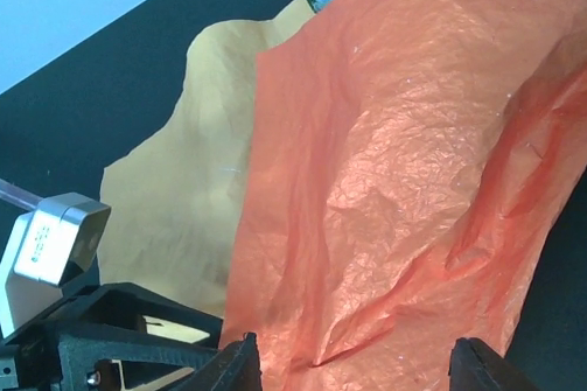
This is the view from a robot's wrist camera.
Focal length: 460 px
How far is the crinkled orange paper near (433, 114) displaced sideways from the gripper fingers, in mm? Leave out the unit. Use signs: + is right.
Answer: +38
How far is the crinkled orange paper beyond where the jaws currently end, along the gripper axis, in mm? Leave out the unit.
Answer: 144
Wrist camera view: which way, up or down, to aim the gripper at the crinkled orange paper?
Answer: up
